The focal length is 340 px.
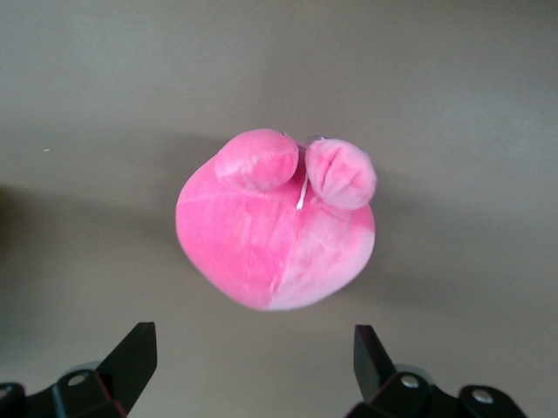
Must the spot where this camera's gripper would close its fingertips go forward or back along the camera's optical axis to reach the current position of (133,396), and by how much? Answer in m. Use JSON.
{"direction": "back", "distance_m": 0.038}

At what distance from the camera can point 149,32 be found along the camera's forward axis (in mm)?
344

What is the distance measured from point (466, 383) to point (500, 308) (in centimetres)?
11.5

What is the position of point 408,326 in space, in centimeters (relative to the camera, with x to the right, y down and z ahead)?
(16.2, 14.8, 42.6)

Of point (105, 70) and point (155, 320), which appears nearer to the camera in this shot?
point (105, 70)

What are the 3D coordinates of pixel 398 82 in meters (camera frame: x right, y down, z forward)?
(0.124, -0.136, 0.356)

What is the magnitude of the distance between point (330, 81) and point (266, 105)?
0.239 feet

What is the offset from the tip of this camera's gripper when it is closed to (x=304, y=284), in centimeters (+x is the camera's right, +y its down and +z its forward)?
(3.0, 0.2, 11.6)

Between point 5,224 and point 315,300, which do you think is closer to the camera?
point 315,300

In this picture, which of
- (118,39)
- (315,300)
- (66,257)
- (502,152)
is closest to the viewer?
(315,300)

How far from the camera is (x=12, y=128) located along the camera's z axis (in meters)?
0.366

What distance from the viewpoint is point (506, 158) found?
1.232 ft

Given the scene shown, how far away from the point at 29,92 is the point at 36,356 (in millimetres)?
330

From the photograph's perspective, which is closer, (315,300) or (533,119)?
(315,300)

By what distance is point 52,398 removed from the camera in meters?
0.100

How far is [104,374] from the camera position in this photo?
11.3cm

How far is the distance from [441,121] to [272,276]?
25.7 cm

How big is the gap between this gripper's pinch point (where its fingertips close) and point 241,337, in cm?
28.8

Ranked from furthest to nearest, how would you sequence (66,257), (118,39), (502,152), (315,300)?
(66,257), (502,152), (118,39), (315,300)

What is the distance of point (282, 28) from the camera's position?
0.343 m

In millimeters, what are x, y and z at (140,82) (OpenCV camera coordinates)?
(-149, -136, 355)

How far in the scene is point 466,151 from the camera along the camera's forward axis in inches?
14.71

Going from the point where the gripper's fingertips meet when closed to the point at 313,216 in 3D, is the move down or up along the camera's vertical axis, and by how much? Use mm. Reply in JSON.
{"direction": "up", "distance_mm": 55}

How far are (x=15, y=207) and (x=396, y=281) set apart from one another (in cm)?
45.9

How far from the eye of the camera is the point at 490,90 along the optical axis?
35.8 cm

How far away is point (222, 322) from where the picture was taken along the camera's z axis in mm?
424
